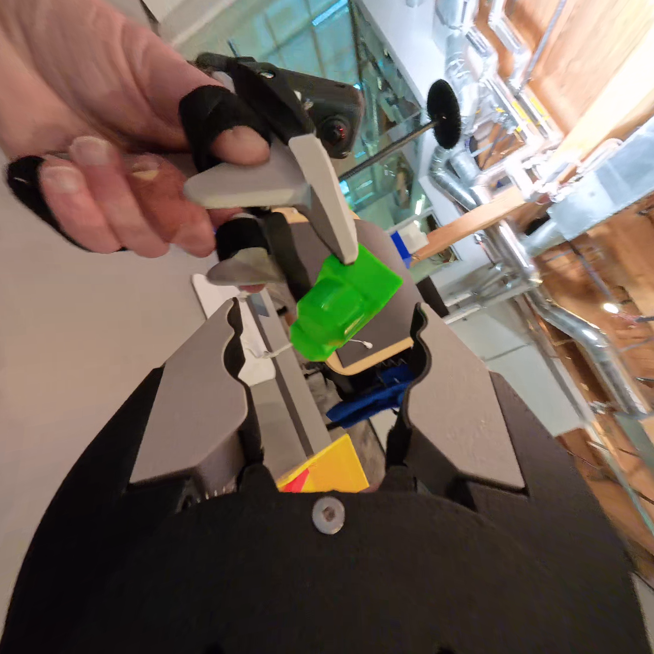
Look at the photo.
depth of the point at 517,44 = 242.7cm
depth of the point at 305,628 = 3.8cm
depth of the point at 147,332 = 34.0cm
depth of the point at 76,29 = 10.9cm
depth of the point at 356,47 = 465.8cm
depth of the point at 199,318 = 45.5cm
